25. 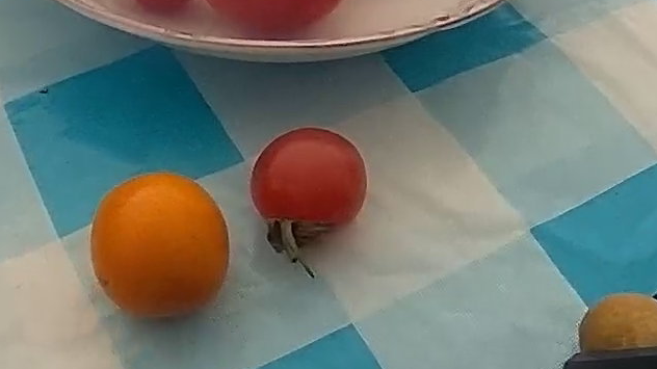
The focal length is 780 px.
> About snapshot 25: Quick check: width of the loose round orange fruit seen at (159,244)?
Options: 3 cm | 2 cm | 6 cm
3 cm
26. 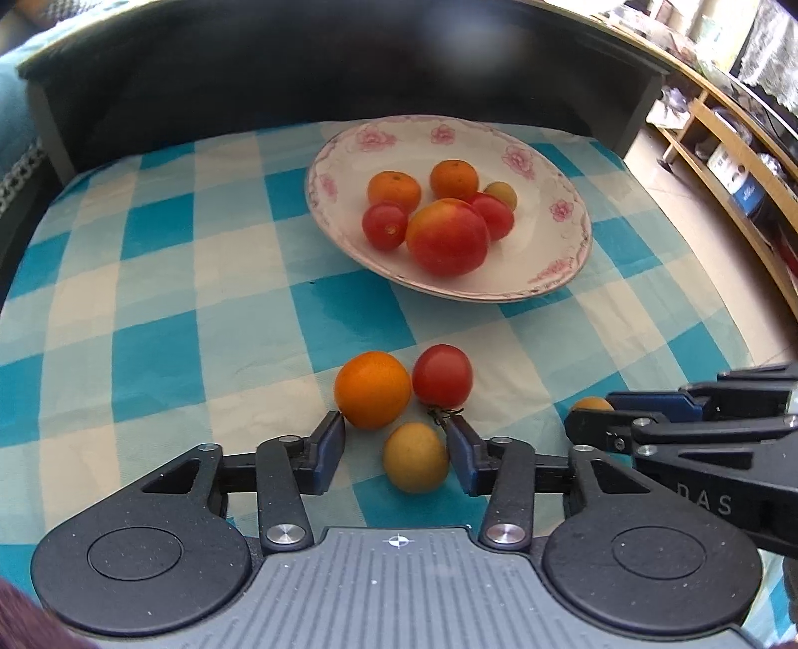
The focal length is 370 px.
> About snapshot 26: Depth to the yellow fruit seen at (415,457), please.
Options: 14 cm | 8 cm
14 cm
